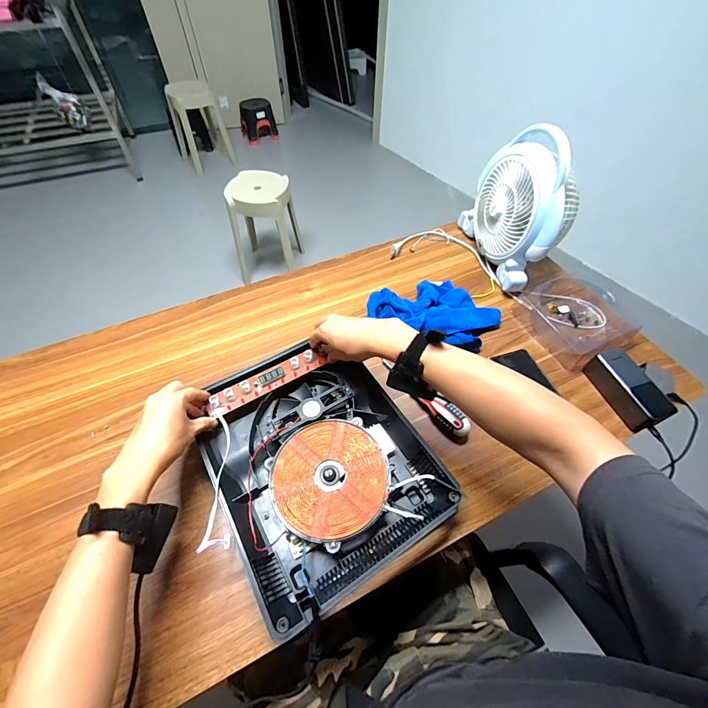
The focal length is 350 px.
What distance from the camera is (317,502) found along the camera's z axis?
446 millimetres

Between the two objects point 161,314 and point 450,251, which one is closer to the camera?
point 161,314

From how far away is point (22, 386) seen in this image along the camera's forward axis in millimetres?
593

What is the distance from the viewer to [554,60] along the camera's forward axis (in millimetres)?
1285

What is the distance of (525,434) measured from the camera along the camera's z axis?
35.9 centimetres

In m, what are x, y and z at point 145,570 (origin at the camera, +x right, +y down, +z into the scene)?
(-0.223, 0.232, 0.374)

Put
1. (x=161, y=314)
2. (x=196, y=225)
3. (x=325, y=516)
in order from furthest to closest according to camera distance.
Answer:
(x=196, y=225), (x=161, y=314), (x=325, y=516)

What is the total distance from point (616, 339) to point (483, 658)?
1.935 ft

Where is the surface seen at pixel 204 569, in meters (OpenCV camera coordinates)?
(-0.191, 0.276, 0.448)

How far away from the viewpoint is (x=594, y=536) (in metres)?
0.301

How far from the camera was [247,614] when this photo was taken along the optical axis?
1.388 ft

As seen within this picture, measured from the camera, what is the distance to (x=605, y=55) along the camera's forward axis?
3.435ft

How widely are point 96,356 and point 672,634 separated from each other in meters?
0.814

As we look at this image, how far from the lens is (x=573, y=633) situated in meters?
0.657

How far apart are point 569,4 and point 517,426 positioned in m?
1.593

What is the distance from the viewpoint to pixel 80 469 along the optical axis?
519 mm

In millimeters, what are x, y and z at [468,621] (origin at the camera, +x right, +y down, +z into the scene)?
(172, 404, 529)

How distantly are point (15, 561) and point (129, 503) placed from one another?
0.262 metres

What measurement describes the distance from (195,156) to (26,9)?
0.910 meters

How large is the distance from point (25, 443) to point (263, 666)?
50.1cm

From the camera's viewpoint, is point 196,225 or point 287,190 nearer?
point 287,190

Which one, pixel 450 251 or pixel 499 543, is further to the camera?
pixel 450 251

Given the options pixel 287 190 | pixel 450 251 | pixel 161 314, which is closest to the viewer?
pixel 161 314
